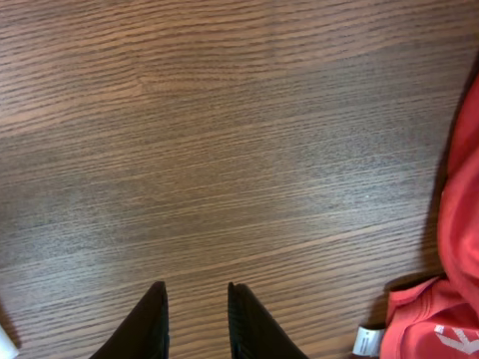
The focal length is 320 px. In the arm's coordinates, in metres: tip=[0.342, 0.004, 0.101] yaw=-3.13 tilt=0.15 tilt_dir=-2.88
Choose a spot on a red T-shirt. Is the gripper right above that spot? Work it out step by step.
Red T-shirt: at (458, 317)
Going straight down, the gripper lands at: (179, 166)
Offset right in the image ≈ 0.210 m
Offset up in the image ≈ -0.124 m
Image right, in the arm's axes = (cos(yaw), sin(yaw)) = (cos(-3.13), sin(-3.13)) = (-1.000, -0.012)
Image up, in the arm's axes = (-sin(yaw), cos(yaw)) = (0.012, -1.000)
Move = offset right · image right + offset up · image up = 0.210 · (-1.000, -0.012) + (-0.124) · (0.012, -1.000) = (-0.211, 0.121) m
New position = tip + move = (0.342, 0.004) + (-0.211, 0.121) = (0.131, 0.125) m
Distance to move = √((-0.211)² + 0.121²) = 0.243 m
Lined up (within 0.02 m)? 0.243 ≥ 0.02, so no
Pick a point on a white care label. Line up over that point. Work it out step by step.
White care label: at (366, 342)
Going straight down, the gripper lands at: (179, 166)
Offset right in the image ≈ 0.157 m
Offset up in the image ≈ -0.169 m
Image right, in the arm's axes = (cos(yaw), sin(yaw)) = (cos(-3.13), sin(-3.13)) = (-1.000, -0.012)
Image up, in the arm's axes = (-sin(yaw), cos(yaw)) = (0.012, -1.000)
Move = offset right · image right + offset up · image up = 0.157 · (-1.000, -0.012) + (-0.169) · (0.012, -1.000) = (-0.159, 0.167) m
New position = tip + move = (0.342, 0.004) + (-0.159, 0.167) = (0.183, 0.171) m
Distance to move = √((-0.159)² + 0.167²) = 0.231 m
Lined up before moving (within 0.02 m)? 0.231 ≥ 0.02, so no
